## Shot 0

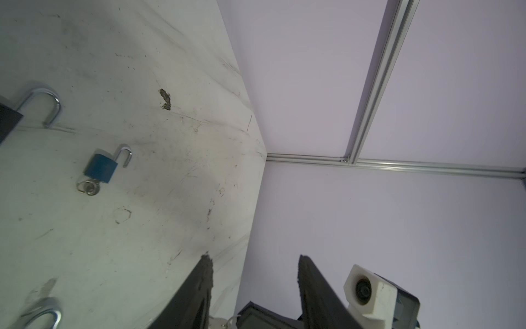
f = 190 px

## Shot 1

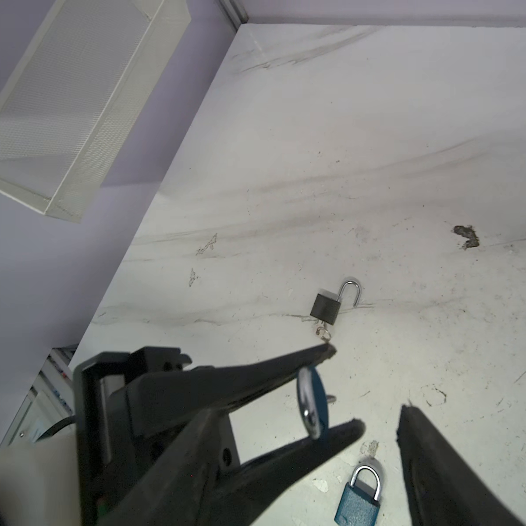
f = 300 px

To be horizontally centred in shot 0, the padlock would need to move right.
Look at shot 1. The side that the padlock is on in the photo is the right.
